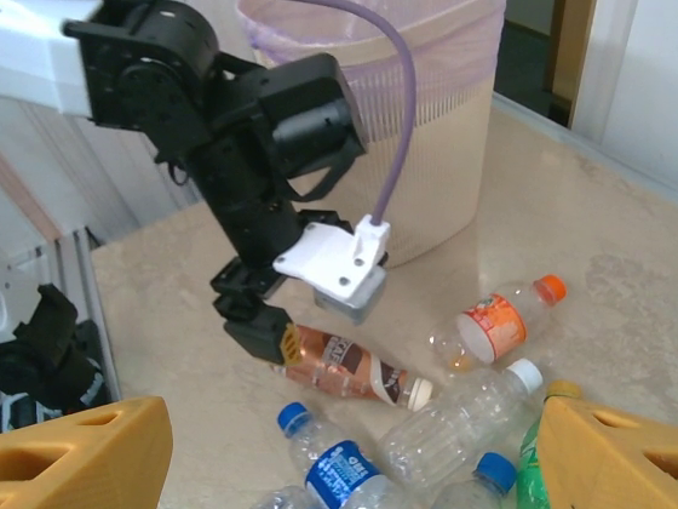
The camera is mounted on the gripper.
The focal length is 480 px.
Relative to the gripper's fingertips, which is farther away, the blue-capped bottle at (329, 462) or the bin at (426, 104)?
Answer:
bin
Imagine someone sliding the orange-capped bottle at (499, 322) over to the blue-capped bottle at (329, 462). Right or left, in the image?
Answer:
left
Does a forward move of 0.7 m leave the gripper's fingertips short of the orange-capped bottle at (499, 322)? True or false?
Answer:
false
